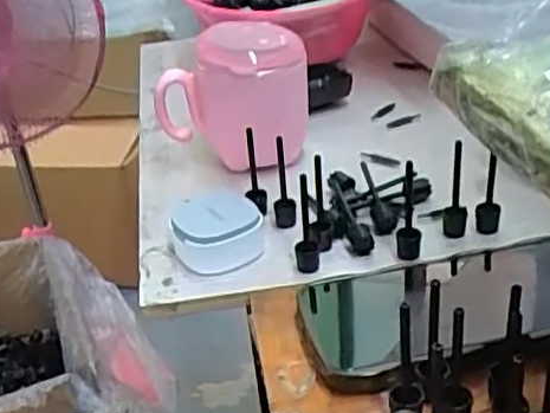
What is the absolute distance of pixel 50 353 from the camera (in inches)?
42.43

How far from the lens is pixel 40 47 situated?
1.048 m

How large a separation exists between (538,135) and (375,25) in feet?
1.702

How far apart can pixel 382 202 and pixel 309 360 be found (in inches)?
5.96

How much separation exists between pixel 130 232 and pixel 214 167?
98.5 centimetres

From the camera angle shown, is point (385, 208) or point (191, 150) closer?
point (385, 208)

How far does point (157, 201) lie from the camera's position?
0.559 m

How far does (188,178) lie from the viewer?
0.576m

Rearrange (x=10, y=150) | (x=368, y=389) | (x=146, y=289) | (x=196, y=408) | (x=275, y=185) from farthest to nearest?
(x=196, y=408), (x=10, y=150), (x=275, y=185), (x=146, y=289), (x=368, y=389)

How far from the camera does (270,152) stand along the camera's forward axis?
546 millimetres

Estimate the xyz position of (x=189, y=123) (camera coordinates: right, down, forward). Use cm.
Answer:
(-6.4, -6.2, 57.3)

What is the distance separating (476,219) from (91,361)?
49.0 cm

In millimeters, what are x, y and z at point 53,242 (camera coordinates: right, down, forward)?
(-300, 48, 1026)

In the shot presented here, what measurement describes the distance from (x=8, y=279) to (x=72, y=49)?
12.93 inches

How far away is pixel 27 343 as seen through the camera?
1066mm

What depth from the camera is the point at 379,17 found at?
757 millimetres

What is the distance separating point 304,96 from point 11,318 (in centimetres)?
69.4

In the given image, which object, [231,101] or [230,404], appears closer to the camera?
[231,101]

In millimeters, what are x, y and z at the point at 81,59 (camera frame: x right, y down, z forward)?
(-267, -202, 1045)

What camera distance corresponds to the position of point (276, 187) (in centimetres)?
58.5

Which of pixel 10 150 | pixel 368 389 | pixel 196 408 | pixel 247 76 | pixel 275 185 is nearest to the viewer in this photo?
pixel 368 389

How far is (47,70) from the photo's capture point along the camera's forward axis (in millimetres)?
1069

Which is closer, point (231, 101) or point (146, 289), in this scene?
point (146, 289)
